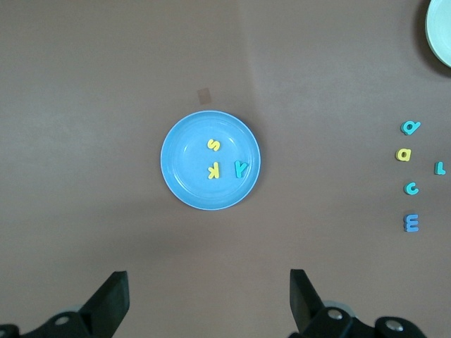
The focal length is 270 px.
In the gripper's forward direction, the gap from the tips to the blue plate at pixel (210, 151) measures 40.0 cm.
Relative to the gripper, the blue plate at pixel (210, 151) is on the left.
According to the wrist camera, the blue plate at pixel (210, 151) sits relative to the claw's center line at 6.9 cm up.
